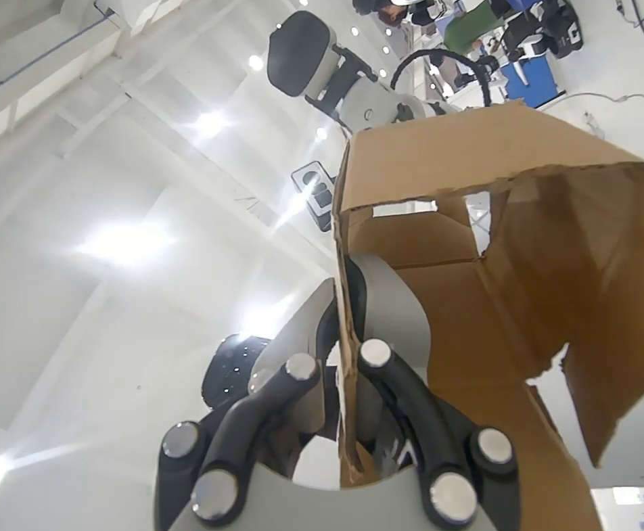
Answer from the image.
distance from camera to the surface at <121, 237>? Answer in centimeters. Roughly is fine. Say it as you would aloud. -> Three hundred seventy-two centimetres
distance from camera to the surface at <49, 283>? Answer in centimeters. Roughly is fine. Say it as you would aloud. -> Three hundred thirty centimetres
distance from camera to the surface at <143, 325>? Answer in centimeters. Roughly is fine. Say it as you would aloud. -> Three hundred sixty-five centimetres
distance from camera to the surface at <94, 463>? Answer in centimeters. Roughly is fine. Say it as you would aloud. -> Three hundred seventeen centimetres
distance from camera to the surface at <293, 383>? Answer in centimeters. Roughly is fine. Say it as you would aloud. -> Eight centimetres
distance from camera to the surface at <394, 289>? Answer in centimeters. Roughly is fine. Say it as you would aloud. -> Eleven centimetres
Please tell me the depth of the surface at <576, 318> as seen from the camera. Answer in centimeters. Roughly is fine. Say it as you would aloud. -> Thirteen centimetres
